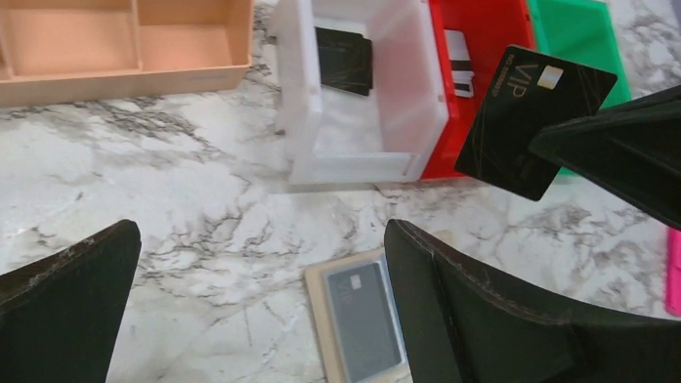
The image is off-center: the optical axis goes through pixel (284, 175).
> Give the coordinates of the thin card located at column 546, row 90 relative to where the fingertips meet when the gripper is closed, in inches, camera axes x right, y down, z forward.
5.8, -2.5, 3.0
